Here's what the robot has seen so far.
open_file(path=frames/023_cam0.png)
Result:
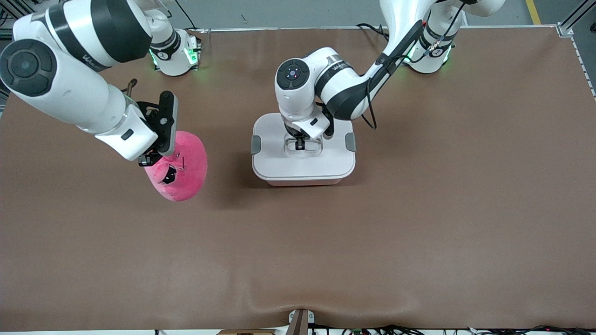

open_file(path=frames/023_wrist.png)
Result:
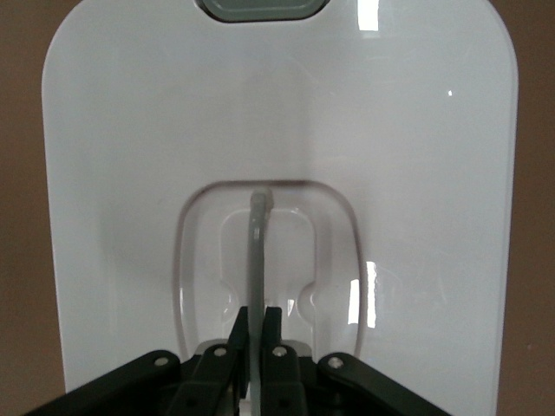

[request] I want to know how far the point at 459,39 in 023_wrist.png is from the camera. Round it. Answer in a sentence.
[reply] The camera is separated from the point at 459,39 in 023_wrist.png by 15cm.
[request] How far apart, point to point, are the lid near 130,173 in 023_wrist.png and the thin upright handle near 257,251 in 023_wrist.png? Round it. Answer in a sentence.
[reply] The segment joining the lid near 130,173 in 023_wrist.png and the thin upright handle near 257,251 in 023_wrist.png has a length of 8cm.
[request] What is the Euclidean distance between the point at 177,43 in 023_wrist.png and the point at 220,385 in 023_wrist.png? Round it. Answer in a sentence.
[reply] The real-world distance between the point at 177,43 in 023_wrist.png and the point at 220,385 in 023_wrist.png is approximately 15cm.
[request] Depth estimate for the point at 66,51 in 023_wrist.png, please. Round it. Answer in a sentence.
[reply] The camera is separated from the point at 66,51 in 023_wrist.png by 16cm.
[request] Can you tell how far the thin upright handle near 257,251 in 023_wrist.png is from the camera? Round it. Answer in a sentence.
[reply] The thin upright handle near 257,251 in 023_wrist.png lies at roughly 16cm from the camera.
